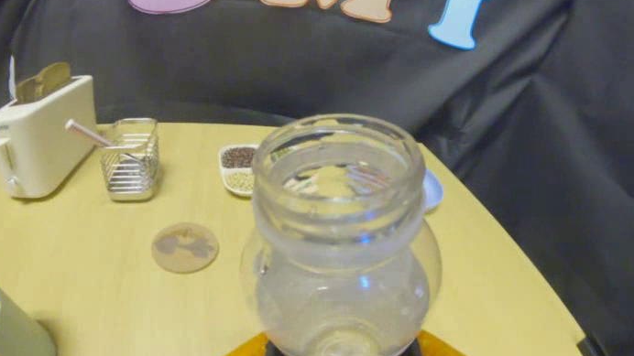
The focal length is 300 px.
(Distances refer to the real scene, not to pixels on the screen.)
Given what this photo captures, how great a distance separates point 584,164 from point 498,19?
57.9cm

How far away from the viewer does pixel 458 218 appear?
0.53 meters

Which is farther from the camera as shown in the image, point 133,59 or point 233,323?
point 133,59

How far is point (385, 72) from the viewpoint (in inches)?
30.83

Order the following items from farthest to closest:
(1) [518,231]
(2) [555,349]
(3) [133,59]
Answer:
(1) [518,231] > (3) [133,59] > (2) [555,349]

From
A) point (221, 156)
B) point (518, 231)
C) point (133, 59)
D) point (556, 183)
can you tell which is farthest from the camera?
point (518, 231)

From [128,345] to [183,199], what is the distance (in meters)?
0.27

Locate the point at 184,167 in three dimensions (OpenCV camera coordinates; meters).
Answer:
(-0.239, -0.027, 0.507)

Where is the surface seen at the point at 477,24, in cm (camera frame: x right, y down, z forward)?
(45.0, -54.9, 68.6)

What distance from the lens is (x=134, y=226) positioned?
364 millimetres

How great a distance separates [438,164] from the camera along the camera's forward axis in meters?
0.72

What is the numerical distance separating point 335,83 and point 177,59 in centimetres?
43.8

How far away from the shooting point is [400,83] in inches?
31.74

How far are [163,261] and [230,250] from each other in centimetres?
9.0

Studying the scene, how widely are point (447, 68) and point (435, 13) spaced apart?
0.20 metres

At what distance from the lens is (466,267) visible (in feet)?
1.34

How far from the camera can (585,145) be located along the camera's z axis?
2.126 ft

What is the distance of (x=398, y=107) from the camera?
849mm

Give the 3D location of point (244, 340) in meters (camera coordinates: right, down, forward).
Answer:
(-0.080, 0.187, 0.258)

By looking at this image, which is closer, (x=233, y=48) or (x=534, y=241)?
(x=233, y=48)

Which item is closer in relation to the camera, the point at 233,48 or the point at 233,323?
the point at 233,323

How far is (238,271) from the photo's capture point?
1.109 feet

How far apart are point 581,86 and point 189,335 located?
118.9 cm
